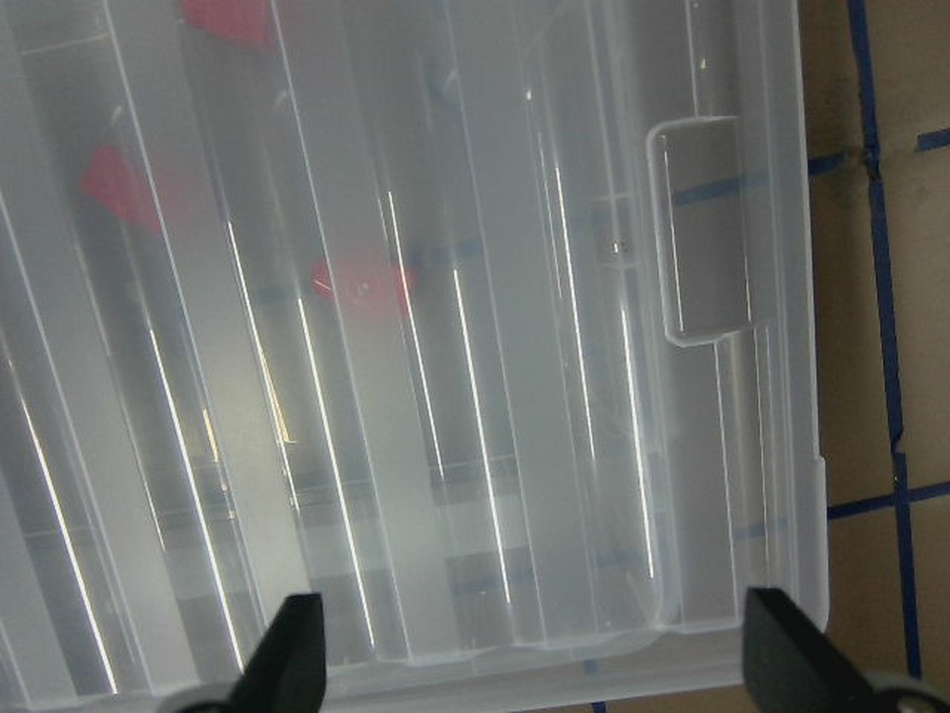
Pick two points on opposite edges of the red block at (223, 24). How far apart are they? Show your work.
Actual size ≈ 3.0 cm
Opposite edges: (190, 24), (269, 24)
Apparent size = 269 − 190 = 79 px
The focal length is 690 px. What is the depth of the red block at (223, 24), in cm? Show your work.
Distance = focal length × actual size ÷ apparent size = 690 × 3.0 ÷ 79 = 26.2 cm
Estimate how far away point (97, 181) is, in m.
0.269
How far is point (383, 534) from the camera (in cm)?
30.6
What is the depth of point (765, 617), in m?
0.133
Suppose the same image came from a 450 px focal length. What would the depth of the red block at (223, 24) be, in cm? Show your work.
Distance = focal length × actual size ÷ apparent size = 450 × 3.0 ÷ 79 = 17.1 cm
